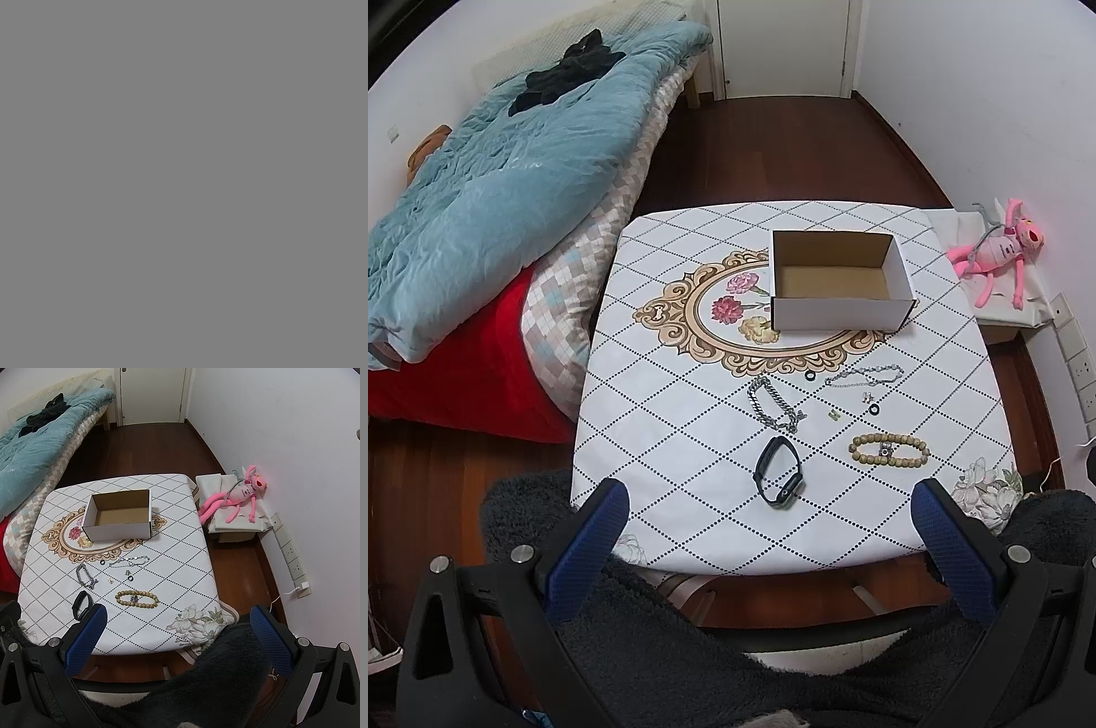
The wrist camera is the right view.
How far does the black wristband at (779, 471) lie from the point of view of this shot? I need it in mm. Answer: ~361 millimetres
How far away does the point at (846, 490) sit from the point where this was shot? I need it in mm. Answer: ~344 millimetres
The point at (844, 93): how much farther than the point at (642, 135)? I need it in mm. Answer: ~944 millimetres
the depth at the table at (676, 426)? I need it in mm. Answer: ~398 millimetres
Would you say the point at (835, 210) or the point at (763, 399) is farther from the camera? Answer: The point at (835, 210)
